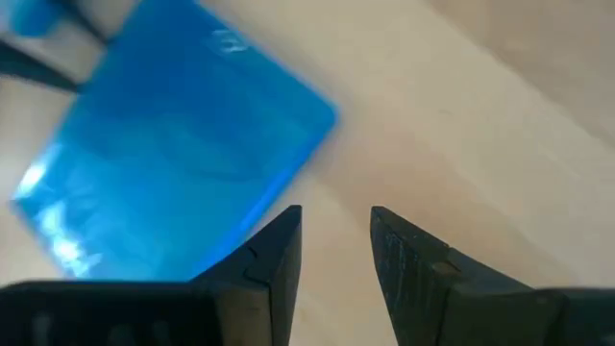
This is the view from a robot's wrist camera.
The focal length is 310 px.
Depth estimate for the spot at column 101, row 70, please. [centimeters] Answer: 18.5 centimeters
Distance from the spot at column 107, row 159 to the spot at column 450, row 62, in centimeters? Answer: 18.6 centimeters
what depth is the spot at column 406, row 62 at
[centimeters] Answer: 13.3 centimeters
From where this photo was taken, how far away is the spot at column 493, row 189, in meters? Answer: 0.118 meters
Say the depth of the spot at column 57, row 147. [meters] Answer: 0.192 meters
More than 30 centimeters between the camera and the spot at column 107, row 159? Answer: no
